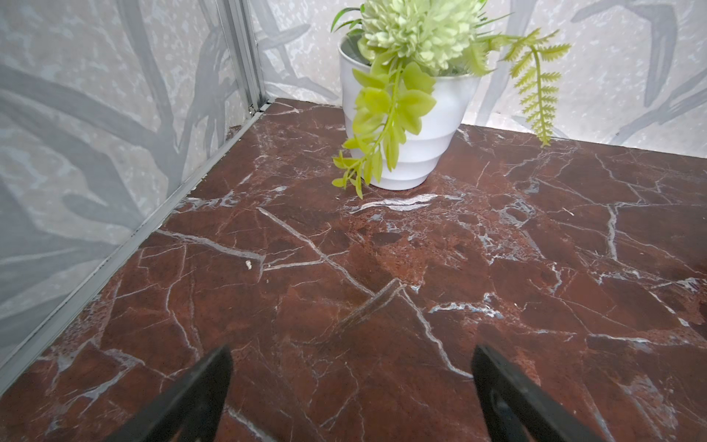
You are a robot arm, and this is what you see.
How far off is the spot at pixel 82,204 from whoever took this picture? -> About 0.234 meters
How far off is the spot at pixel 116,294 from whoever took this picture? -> About 0.188 meters
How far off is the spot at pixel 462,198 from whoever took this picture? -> About 0.272 meters
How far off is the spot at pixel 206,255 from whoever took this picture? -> About 0.213 meters
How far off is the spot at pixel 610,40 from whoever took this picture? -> About 0.318 meters
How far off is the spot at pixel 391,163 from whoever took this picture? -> About 0.137 meters
